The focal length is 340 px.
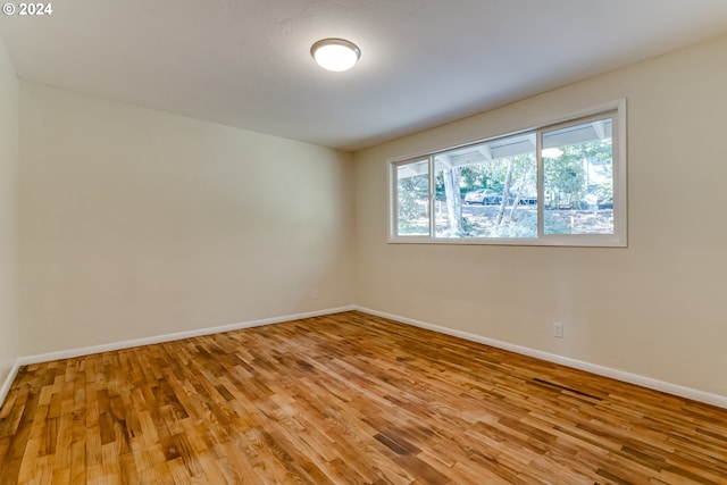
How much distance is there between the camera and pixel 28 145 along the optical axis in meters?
3.01

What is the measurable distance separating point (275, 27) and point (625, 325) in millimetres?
3360

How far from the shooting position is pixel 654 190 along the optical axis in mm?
2547

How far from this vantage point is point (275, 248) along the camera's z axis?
15.0ft

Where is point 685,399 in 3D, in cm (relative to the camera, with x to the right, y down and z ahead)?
(223, 108, 236)

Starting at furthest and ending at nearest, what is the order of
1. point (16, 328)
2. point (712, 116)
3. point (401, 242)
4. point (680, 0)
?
point (401, 242) → point (16, 328) → point (712, 116) → point (680, 0)

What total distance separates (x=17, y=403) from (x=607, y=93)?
4.89 m

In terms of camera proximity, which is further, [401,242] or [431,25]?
[401,242]

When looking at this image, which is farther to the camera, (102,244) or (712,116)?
(102,244)

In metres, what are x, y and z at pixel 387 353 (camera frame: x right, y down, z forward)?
(0.24, 1.09, 3.33)

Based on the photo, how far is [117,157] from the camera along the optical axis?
3.44m

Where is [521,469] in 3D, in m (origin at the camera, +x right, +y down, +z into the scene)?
(0.76, 1.10, 1.65)

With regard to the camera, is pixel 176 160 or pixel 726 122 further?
pixel 176 160

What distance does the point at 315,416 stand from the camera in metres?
2.16

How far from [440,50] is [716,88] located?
1.86m

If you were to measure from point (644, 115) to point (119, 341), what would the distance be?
507 centimetres

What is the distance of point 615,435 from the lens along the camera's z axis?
6.31 feet

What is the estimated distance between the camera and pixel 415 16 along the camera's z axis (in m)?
2.10

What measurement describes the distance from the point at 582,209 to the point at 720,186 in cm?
84

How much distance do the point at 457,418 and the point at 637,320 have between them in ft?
5.53

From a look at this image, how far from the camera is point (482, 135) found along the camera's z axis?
364cm

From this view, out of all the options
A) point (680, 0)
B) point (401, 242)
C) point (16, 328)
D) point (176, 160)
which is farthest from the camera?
point (401, 242)

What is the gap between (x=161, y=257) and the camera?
371 centimetres
